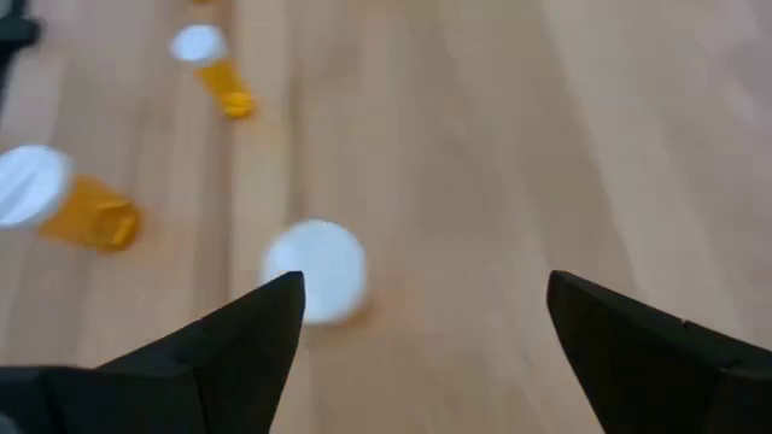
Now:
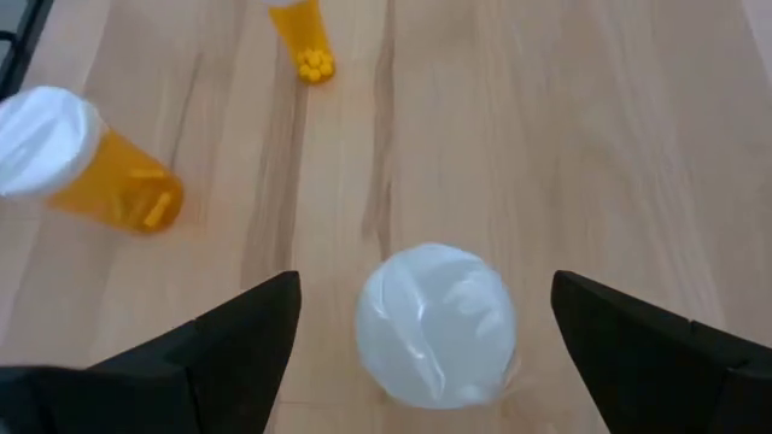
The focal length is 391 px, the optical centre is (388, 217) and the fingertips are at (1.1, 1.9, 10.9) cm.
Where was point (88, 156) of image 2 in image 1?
[65, 194]
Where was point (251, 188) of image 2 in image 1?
[196, 207]
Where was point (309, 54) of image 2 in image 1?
[232, 96]
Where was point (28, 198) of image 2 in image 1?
[19, 230]
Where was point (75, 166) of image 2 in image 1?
[55, 203]
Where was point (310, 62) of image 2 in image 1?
[234, 101]
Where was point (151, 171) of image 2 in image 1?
[115, 201]
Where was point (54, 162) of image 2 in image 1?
[38, 202]
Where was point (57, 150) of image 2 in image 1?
[39, 193]
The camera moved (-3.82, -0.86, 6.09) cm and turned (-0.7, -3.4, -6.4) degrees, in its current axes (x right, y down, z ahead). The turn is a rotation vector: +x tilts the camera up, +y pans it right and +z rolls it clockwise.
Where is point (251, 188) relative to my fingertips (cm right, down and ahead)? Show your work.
Same point in image 1: (196, 207)
Lens distortion: small
Without the rotation = (196, 207) rotated by (0.7, 3.4, 6.4) degrees = (226, 183)
Shift in x = 226 - 251 = -25 px
Pixels from centre = 226 - 388 = -162 px
Depth = (focal length · move right - pixels from centre · move ahead) / shift = (391 · (-3.82) - (-162) · 6.09) / (-25) = (-1493.62 - (-986.58)) / (-25) = -507.04 / (-25) = 20.3 cm
Right of the camera = (x - centre x) · depth / focal length = (251 - 388) · 20.3 / 391 = -7.1 cm
Down from the camera = (y - centre y) · depth / focal length = (188 - 217) · 20.3 / 391 = -1.5 cm
From the fingertips = (right, down, depth) - fingertips = (-7.1, -1.5, 20.3) - (1.1, 1.9, 10.9) = (-8.2, -3.4, 9.4) cm
Between the fingers? no
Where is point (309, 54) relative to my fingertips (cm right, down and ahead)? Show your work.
Same point in image 1: (232, 96)
Lens distortion: small
Without the rotation = (232, 96) rotated by (0.7, 3.4, 6.4) degrees = (272, 78)
Shift in x = 272 - 309 = -37 px
Pixels from centre = 272 - 388 = -116 px
Depth = (focal length · move right - pixels from centre · move ahead) / shift = (391 · (-3.82) - (-116) · 6.09) / (-37) = (-1493.62 - (-706.44)) / (-37) = -787.18 / (-37) = 21.3 cm
Right of the camera = (x - centre x) · depth / focal length = (309 - 388) · 21.3 / 391 = -4.3 cm
Down from the camera = (y - centre y) · depth / focal length = (54 - 217) · 21.3 / 391 = -8.9 cm
From the fingertips = (right, down, depth) - fingertips = (-4.3, -8.9, 21.3) - (1.1, 1.9, 10.9) = (-5.4, -10.8, 10.4) cm
Between the fingers? no
